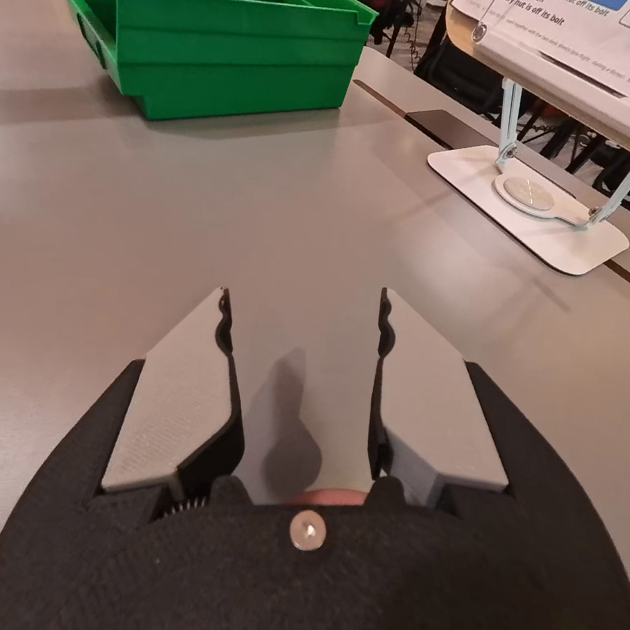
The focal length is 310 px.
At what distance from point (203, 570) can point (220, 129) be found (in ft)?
1.306

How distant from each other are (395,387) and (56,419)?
0.169 m

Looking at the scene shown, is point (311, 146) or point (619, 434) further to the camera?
point (311, 146)

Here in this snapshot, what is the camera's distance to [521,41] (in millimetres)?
274

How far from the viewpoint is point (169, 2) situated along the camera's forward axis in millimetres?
257

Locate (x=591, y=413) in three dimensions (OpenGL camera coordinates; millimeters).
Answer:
(196, -70, -225)

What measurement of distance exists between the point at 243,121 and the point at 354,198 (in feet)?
0.569

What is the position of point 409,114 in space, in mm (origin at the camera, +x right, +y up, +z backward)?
(146, 311, -486)

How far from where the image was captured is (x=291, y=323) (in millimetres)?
214

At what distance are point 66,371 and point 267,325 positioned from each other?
0.115 metres

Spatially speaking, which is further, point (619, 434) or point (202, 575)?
point (619, 434)

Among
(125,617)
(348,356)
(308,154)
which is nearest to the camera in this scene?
(125,617)

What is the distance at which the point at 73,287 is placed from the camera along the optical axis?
0.194m

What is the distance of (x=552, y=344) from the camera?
25.8 cm

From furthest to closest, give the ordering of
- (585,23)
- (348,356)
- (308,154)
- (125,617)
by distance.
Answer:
1. (308,154)
2. (585,23)
3. (348,356)
4. (125,617)

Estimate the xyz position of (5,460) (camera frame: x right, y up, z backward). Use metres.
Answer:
(-0.142, -0.066, -0.136)

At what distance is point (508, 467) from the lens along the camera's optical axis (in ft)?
0.211

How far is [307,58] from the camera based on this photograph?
361mm

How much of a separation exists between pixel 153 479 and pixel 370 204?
0.313m

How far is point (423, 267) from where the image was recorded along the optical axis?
27.9 cm

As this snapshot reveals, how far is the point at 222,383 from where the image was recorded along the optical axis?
0.081 meters

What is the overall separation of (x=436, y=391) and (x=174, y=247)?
216mm

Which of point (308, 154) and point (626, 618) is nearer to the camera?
point (626, 618)
